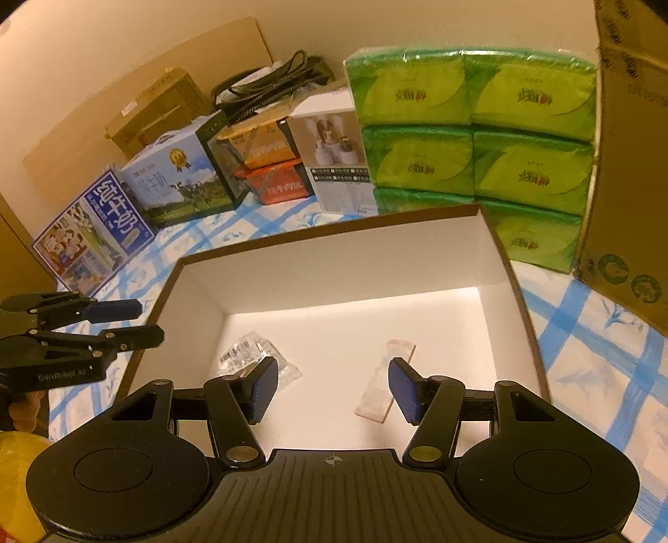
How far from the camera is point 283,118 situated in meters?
0.463

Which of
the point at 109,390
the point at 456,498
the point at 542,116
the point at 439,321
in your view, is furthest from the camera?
the point at 109,390

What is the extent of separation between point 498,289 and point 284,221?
1.314 feet

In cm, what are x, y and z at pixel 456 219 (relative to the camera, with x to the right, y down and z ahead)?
(11.4, -6.5, 27.0)

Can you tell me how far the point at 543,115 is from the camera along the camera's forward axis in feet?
0.691

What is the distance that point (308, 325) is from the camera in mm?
377

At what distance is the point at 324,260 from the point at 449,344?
15.8 centimetres

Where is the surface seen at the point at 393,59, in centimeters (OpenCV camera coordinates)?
(6.2, -23.6, 25.4)

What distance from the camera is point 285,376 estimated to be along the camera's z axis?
1.099ft

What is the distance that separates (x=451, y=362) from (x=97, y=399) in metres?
0.540

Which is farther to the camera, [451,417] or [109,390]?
[109,390]

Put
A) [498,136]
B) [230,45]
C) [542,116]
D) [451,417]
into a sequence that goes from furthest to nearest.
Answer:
1. [230,45]
2. [498,136]
3. [542,116]
4. [451,417]

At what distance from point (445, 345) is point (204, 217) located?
23.88 inches

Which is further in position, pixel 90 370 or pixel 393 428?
pixel 393 428

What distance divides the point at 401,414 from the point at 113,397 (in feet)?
1.423

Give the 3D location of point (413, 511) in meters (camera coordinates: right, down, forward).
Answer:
(0.013, 0.037, 0.042)

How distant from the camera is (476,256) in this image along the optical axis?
11.79 inches

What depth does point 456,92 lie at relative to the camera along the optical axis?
0.246 m

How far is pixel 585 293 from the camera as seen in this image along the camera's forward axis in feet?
0.897

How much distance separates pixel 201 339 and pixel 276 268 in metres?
0.137

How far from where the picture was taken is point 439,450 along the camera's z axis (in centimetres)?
5.9

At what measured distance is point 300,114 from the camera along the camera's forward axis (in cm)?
39.6

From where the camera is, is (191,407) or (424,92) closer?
(191,407)
